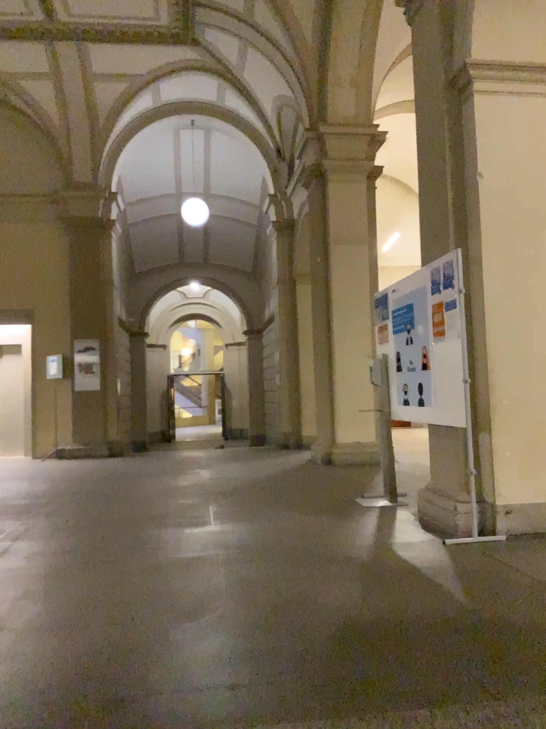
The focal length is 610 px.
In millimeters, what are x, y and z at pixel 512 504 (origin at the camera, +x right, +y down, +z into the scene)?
(1584, 972, 4008)

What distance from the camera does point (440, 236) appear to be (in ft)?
14.5

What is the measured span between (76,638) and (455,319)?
2910 millimetres

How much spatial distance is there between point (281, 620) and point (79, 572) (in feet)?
4.62

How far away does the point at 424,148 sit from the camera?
4699 mm

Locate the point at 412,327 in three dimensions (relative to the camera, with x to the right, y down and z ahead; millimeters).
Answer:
(1110, -229, 4797)

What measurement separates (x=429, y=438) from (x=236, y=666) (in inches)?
103

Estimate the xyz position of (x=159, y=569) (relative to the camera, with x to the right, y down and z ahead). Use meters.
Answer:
(-0.64, 1.20, 3.44)

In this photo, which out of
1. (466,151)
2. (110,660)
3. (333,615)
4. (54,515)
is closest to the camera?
(110,660)

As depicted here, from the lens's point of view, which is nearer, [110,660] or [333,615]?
[110,660]

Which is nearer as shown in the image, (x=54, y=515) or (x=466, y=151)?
(x=466, y=151)

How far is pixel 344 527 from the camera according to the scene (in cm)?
432

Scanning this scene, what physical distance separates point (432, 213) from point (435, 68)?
1.08 m

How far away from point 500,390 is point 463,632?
2.01 m

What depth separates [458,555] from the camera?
3.56m

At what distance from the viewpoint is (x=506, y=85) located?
167 inches

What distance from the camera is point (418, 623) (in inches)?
101

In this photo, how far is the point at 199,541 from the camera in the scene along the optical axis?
4027mm

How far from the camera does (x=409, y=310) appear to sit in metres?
4.85

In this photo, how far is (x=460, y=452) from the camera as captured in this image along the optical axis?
166 inches

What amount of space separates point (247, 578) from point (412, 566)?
0.92 m

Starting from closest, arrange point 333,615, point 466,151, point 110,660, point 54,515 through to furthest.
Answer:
point 110,660
point 333,615
point 466,151
point 54,515
